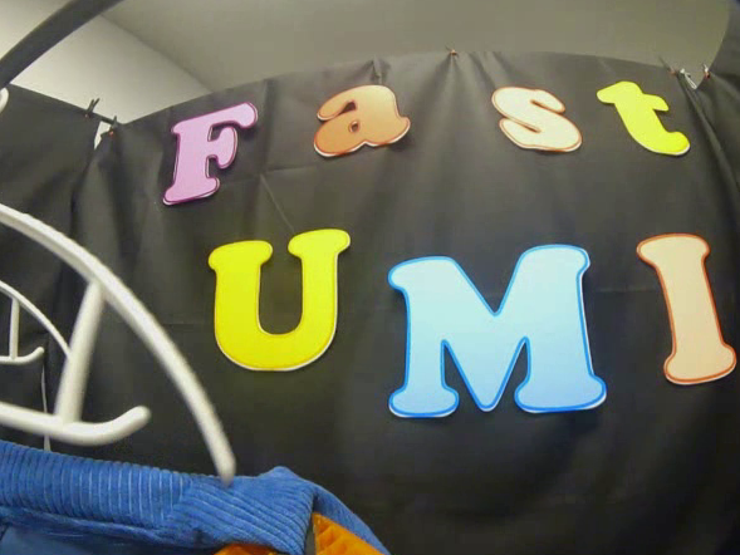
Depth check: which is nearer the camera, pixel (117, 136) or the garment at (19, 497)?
That would be the garment at (19, 497).
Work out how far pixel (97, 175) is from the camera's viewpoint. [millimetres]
Roughly 1041 millimetres from the viewpoint.
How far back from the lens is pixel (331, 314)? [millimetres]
Pixel (331, 314) sits about 766 millimetres away.
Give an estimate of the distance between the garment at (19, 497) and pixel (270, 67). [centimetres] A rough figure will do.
roughly 315 centimetres
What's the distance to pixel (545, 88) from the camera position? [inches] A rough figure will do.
Depth: 32 inches.
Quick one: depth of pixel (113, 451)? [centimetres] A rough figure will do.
About 66 centimetres.
